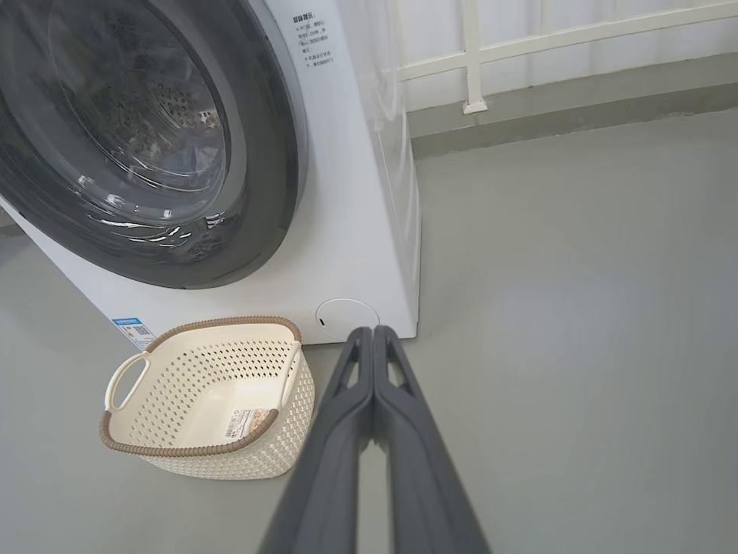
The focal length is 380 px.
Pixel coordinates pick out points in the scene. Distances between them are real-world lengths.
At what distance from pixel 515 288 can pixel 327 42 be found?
49.1 centimetres

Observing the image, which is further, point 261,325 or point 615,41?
point 615,41

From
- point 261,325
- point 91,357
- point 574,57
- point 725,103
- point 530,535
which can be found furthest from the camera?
point 574,57

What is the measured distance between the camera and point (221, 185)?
0.438 metres

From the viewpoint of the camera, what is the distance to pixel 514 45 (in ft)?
3.279

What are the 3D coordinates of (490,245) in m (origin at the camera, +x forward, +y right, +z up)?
(0.766, 0.244, 0.064)

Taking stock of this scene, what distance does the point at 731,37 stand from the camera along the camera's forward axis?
1.002 metres

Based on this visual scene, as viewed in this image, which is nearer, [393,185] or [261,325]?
[393,185]

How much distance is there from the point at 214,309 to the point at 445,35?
0.946 meters

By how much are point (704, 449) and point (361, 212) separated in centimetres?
46.3

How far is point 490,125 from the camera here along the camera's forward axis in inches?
41.66

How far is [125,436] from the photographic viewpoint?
0.510m

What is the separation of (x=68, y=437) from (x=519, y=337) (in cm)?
80.6

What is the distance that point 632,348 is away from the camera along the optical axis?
519 millimetres

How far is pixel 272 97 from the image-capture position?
0.334 metres

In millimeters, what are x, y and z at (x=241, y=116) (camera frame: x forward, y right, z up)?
(359, -123, 155)

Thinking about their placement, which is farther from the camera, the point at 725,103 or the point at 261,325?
the point at 725,103

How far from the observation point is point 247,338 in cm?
59.4

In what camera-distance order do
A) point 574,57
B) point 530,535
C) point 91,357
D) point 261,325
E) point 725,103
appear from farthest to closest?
point 574,57, point 725,103, point 91,357, point 261,325, point 530,535

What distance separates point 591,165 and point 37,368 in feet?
4.575

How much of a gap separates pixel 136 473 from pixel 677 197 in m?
1.087

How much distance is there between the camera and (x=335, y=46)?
34.2 cm

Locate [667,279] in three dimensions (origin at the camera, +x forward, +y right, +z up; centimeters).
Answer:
(59.3, 47.0, -0.4)
